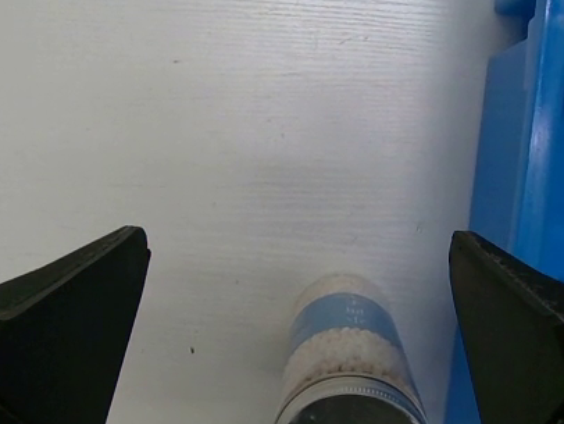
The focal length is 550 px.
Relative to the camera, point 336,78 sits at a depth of 12.2 inches.
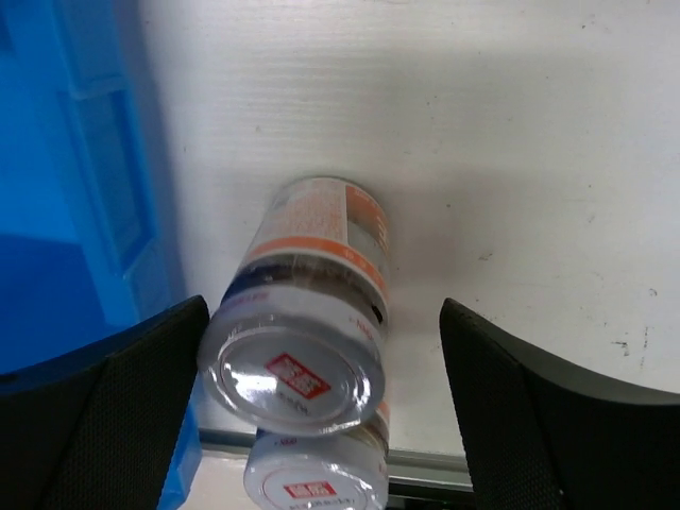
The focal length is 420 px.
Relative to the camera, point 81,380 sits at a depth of 3.1 inches.
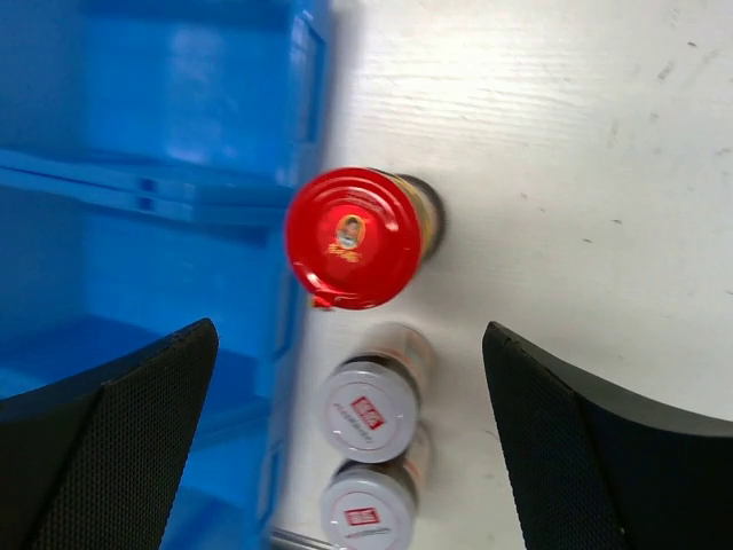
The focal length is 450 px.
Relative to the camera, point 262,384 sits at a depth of 12.8 inches.
